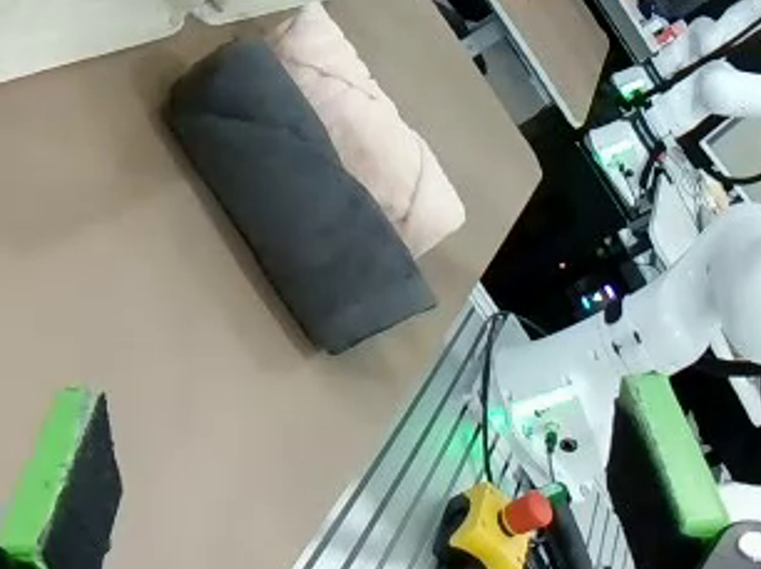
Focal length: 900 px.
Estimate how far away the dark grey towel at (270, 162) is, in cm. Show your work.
Physical span ≈ 20.4 cm
Opposite edges: (202, 60), (382, 329)
Apparent span = √((382 - 202)² + (329 - 60)²) = 324 px
Distance = focal length · physical span / apparent span = 900 · 20.4 / 324 = 56.7 cm
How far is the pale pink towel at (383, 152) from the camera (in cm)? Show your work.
Physical span ≈ 20.9 cm
Opposite edges: (285, 22), (446, 234)
Apparent span = √((446 - 285)² + (234 - 22)²) = 266 px
Distance = focal length · physical span / apparent span = 900 · 20.9 / 266 = 70.7 cm
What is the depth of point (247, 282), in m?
0.567
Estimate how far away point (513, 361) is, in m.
1.097
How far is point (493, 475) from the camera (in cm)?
96.5
